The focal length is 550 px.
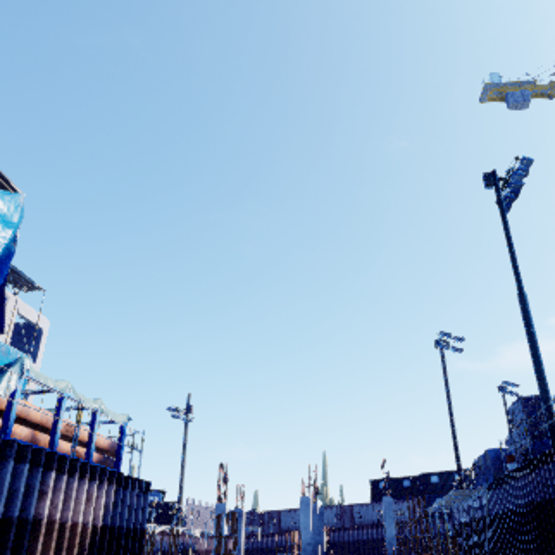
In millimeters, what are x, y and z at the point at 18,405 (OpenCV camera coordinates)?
(-5223, 2605, 12826)

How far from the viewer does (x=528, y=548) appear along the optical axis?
18969 mm

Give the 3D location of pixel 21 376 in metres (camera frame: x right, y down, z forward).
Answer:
(-4.92, 1.90, 12.17)

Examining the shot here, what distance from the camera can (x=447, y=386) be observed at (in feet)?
129

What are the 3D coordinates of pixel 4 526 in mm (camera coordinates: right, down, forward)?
(-4610, 4303, 10970)

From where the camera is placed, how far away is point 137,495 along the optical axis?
54.9ft

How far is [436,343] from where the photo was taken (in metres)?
39.9

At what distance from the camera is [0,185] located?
3185cm

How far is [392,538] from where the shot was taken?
3650cm

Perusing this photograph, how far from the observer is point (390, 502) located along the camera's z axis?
37.4 meters

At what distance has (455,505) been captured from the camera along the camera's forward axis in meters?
34.4

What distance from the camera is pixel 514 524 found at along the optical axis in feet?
66.6
